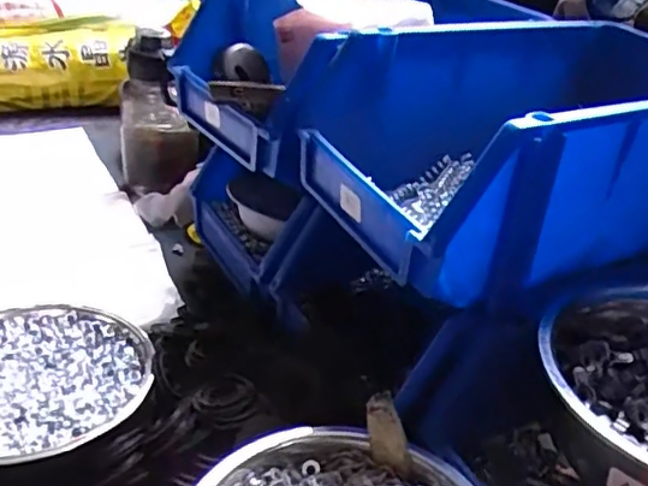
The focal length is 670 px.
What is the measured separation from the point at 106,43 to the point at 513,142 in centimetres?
89.8

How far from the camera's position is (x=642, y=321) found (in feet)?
1.604

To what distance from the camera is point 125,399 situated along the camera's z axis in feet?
1.660

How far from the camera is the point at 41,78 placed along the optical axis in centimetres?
109.4

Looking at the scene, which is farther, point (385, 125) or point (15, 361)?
point (385, 125)

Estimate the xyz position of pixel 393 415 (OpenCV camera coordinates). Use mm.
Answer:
(46, 113, 443)

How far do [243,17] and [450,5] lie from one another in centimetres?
26.3

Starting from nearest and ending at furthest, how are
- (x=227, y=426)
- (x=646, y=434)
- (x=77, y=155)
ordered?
(x=646, y=434) → (x=227, y=426) → (x=77, y=155)

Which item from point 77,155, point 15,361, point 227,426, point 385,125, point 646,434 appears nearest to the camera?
point 646,434

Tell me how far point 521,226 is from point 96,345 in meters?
0.356

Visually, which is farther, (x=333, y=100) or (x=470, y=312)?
(x=333, y=100)

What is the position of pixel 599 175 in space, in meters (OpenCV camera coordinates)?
(0.187, -0.046, 0.445)

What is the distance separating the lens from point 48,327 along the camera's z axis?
22.57 inches

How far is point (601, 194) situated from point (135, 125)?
0.688 metres

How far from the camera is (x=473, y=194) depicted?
39.4 cm

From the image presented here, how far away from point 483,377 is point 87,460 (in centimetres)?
28.8

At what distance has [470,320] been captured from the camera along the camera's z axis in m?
0.463

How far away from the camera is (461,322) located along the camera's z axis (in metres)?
0.463

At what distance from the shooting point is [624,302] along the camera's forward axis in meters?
0.489

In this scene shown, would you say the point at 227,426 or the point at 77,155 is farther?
the point at 77,155

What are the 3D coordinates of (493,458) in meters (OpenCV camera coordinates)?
(0.125, 0.159, 0.490)

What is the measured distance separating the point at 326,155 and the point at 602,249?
224mm

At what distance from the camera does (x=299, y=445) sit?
0.457 meters
